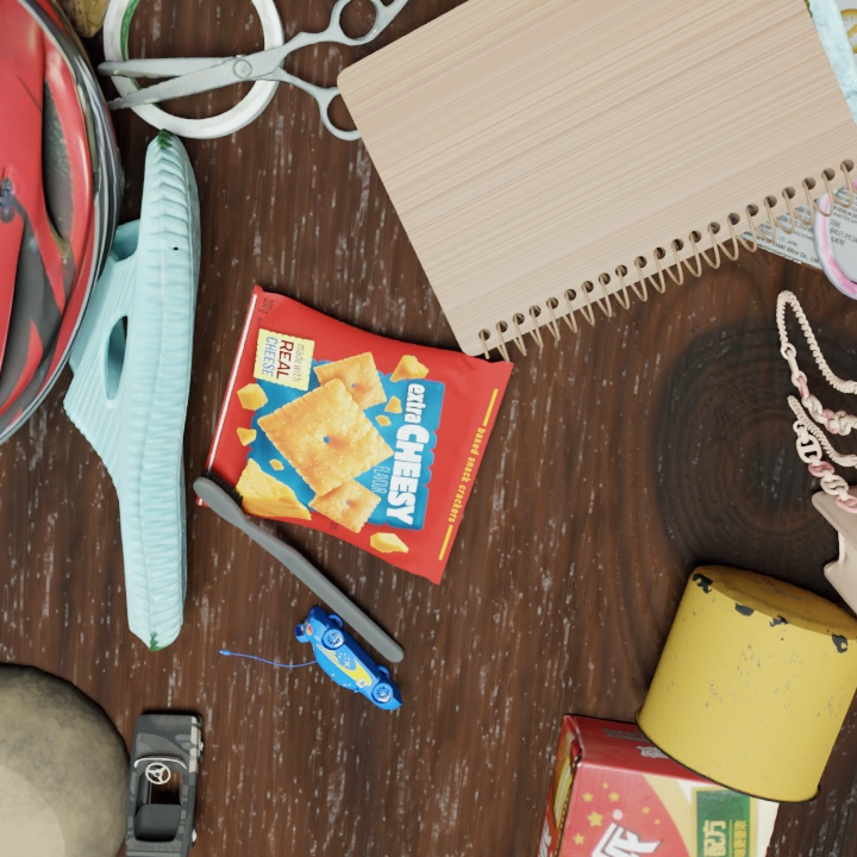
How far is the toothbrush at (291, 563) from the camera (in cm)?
61.7
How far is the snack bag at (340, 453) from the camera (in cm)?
60.0
